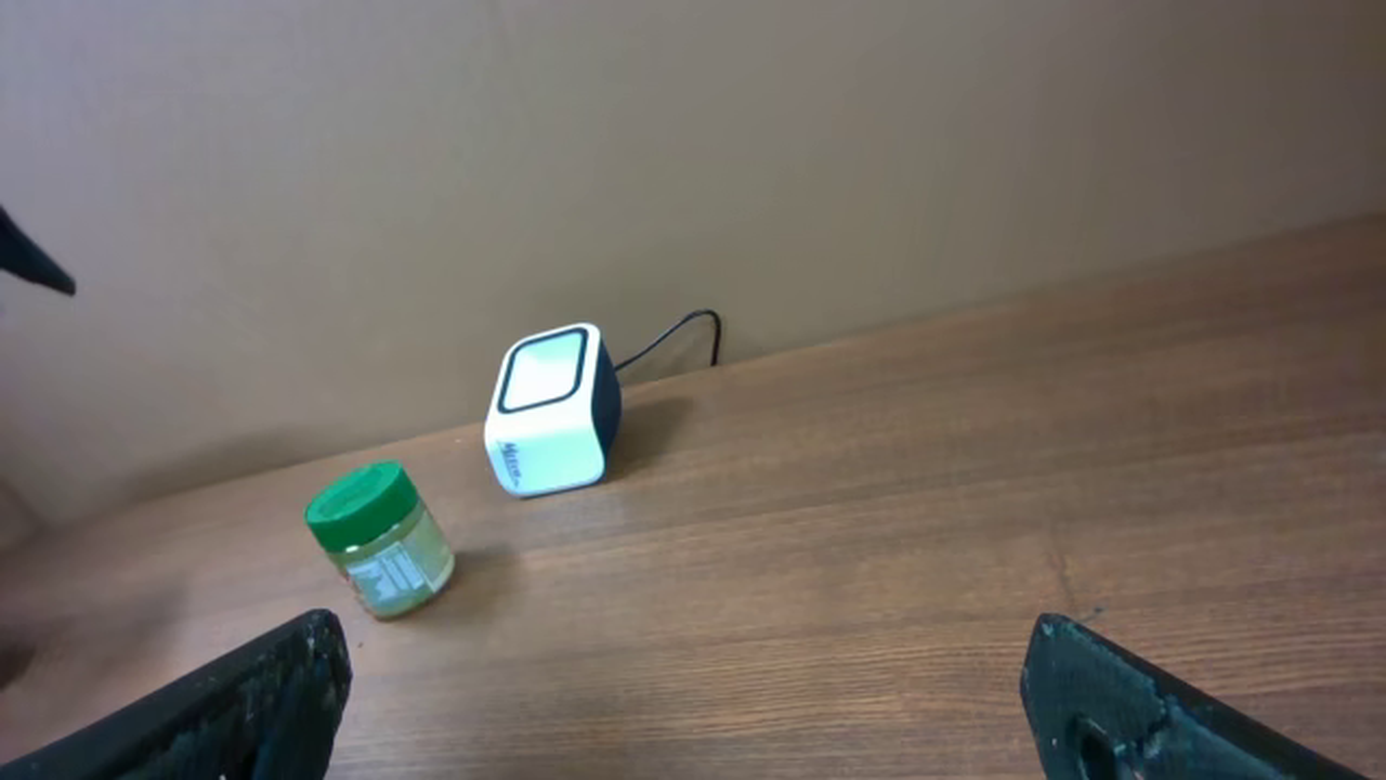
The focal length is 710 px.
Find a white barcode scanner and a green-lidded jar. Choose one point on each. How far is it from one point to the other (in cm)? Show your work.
White barcode scanner: at (555, 401), depth: about 52.1 cm
Green-lidded jar: at (373, 527), depth: about 42.8 cm
Difference in the image plane: about 12.0 cm
Depth difference = 52.1 - 42.8 = 9.3 cm
Total distance = sqrt(difference in the image plane^2 + depth difference^2) = sqrt(12.0^2 + 9.3^2) = 15.2 cm
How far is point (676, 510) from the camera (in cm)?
46.2
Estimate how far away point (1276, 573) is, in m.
0.28
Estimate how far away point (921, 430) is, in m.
0.46
